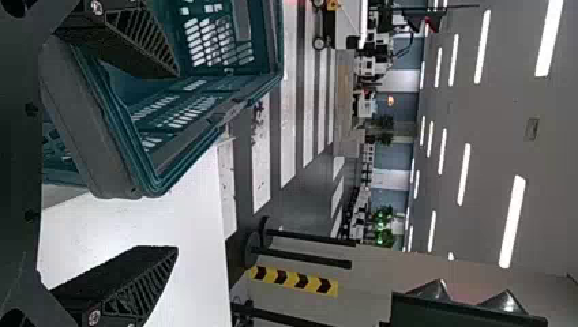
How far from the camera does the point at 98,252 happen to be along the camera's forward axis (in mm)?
343

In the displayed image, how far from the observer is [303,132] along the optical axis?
4.026 m

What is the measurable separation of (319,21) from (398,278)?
12.098 ft

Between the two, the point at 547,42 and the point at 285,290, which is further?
the point at 547,42

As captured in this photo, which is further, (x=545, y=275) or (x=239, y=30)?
(x=545, y=275)

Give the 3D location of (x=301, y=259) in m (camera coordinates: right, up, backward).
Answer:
(0.105, -0.800, -2.422)

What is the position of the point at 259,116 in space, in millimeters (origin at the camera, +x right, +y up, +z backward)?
(-258, 402, -2602)

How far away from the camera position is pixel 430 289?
1.702 metres

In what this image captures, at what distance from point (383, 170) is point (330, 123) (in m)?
8.592

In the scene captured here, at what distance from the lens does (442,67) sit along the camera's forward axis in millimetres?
8753

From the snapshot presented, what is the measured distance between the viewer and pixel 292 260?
8.855 feet

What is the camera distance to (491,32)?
4.966m

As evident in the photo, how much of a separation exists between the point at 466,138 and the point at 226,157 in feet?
17.955

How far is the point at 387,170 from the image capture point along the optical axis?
44.670 ft

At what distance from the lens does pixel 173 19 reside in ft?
1.367

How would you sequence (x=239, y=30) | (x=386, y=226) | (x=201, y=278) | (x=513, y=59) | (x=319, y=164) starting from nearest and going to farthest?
(x=239, y=30) < (x=201, y=278) < (x=513, y=59) < (x=319, y=164) < (x=386, y=226)

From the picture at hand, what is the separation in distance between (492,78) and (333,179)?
11.987ft

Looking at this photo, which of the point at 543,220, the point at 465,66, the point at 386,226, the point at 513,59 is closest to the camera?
the point at 543,220

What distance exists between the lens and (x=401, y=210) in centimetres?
1333.2

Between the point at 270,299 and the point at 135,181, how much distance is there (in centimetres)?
270.8

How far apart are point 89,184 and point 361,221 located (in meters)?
10.006

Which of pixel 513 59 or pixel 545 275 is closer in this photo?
pixel 545 275

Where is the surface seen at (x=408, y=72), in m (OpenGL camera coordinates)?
(5.024, 3.774, -12.422)
